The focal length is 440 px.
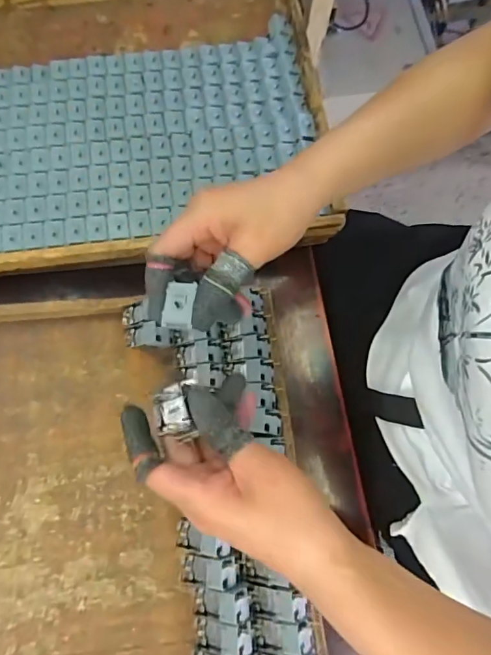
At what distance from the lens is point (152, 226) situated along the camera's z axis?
0.460m

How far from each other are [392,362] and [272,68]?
0.370 m

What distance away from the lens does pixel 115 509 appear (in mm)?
450

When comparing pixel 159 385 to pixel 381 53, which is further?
pixel 381 53

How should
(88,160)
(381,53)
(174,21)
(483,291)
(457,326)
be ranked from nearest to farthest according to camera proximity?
(483,291)
(457,326)
(88,160)
(174,21)
(381,53)

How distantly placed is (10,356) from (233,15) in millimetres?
523

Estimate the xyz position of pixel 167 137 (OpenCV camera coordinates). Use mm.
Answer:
(-92, -222, 483)

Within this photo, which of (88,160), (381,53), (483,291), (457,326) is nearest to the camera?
(483,291)

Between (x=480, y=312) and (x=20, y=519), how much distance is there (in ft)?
1.423

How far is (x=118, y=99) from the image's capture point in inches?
19.26

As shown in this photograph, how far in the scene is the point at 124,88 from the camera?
0.492 metres

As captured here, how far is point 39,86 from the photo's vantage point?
0.481 metres

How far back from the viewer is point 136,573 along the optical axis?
0.442 m

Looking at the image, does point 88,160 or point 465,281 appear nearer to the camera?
point 465,281

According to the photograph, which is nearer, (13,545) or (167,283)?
(167,283)

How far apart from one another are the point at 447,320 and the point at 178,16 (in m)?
0.523

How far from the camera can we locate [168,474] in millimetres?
291

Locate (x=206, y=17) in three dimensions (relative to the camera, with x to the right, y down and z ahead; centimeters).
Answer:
(-5.4, -41.9, 55.0)

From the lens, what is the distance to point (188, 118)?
48.9 cm

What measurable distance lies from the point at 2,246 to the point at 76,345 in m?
0.134

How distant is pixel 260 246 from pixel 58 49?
1.514 feet

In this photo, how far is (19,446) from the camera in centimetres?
44.2

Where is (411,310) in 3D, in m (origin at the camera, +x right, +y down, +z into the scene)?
(0.156, -0.021, 0.450)
